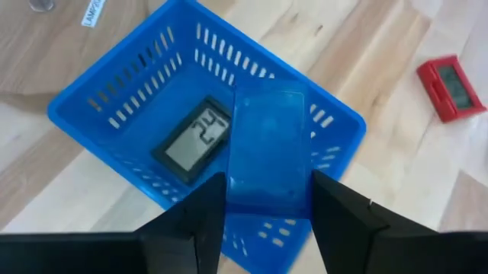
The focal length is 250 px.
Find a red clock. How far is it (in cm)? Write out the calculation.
Position in the image: (454, 99)
Edges: (435, 59), (464, 116)
Apparent span = sqrt((464 - 435)^2 + (116 - 59)^2) = 64 px
Physical span ≈ 6.2 cm
Distance from the camera = focal length * physical span / apparent span = 250 * 6.2 / 64 = 24.2 cm
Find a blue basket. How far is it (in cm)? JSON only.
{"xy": [184, 60], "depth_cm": 20.2}
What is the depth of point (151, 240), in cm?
3.9
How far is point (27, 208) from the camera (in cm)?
16.5
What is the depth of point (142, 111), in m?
0.193
